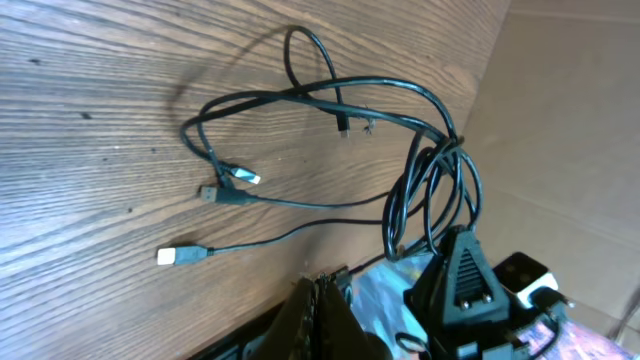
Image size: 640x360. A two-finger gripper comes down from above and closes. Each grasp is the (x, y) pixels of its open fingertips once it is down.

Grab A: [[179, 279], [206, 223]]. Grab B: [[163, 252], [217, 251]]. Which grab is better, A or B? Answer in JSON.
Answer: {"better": "A", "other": "slips"}

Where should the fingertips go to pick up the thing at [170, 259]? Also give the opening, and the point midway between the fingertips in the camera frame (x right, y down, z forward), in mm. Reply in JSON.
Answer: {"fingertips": [[185, 271], [201, 232]], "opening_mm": 40, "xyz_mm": [-117, 66, 298]}

